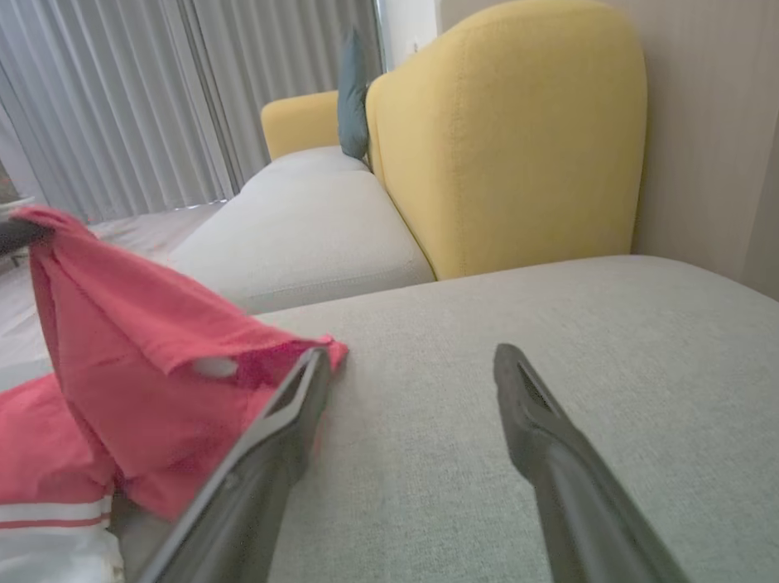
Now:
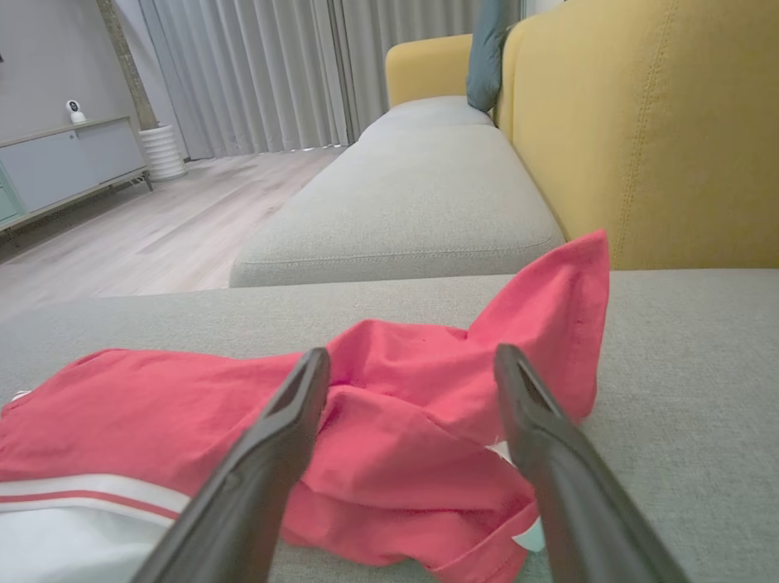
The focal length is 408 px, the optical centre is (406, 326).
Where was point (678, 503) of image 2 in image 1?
[472, 430]
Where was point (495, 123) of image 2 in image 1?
[369, 168]
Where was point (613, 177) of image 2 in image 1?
[446, 203]
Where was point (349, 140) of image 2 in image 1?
[234, 194]
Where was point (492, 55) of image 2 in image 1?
[356, 109]
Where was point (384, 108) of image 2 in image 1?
[266, 162]
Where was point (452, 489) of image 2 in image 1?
hidden
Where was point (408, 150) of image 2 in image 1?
[285, 198]
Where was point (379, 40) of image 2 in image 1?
[253, 99]
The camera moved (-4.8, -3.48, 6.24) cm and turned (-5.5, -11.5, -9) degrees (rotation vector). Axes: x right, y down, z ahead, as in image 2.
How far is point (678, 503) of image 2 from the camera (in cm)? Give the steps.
Match in image 1: (472, 430)
Lens distortion: small
Without the rotation = (472, 430) rotated by (5.5, 11.5, 9) degrees = (542, 409)
Shift in x = 542 − 678 = -136 px
Pixels from centre = 542 − 406 = 136 px
Depth = (focal length × move right − pixels from centre × move ahead) ÷ shift = (408 × (-4.8) − 136 × 6.24) ÷ (-136) = (-1958.4 − 848.64) ÷ (-136) = -2807.04 ÷ (-136) = 20.6 cm
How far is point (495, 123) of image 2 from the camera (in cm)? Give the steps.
Match in image 1: (369, 168)
Lens distortion: small
Without the rotation = (369, 168) rotated by (5.5, 11.5, 9) degrees = (481, 122)
Shift in x = 481 − 495 = -14 px
Pixels from centre = 481 − 406 = 75 px
Depth = (focal length × move right − pixels from centre × move ahead) ÷ shift = (408 × (-4.8) − 75 × 6.24) ÷ (-14) = (-1958.4 − 468) ÷ (-14) = -2426.4 ÷ (-14) = 173.3 cm
